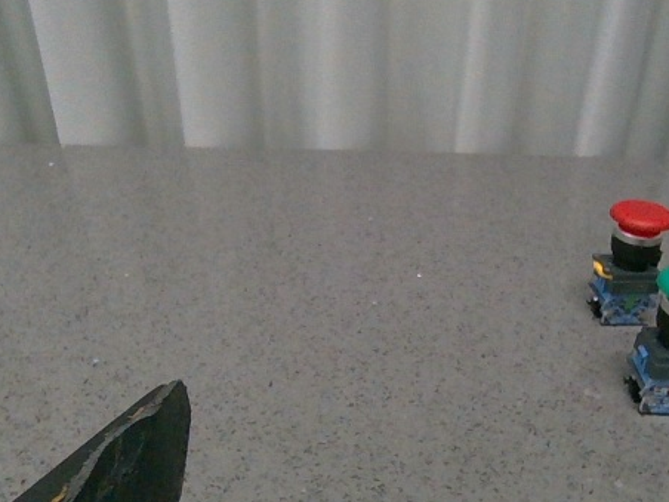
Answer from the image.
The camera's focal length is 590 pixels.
the spot at 410,12 depth value (m) = 0.630
nearest pick (the spot at 310,474, the spot at 222,54) = spot at 310,474
the spot at 355,452 depth (m) = 0.283
the spot at 612,305 z-depth (m) = 0.367
depth to the spot at 246,168 (m) = 0.653
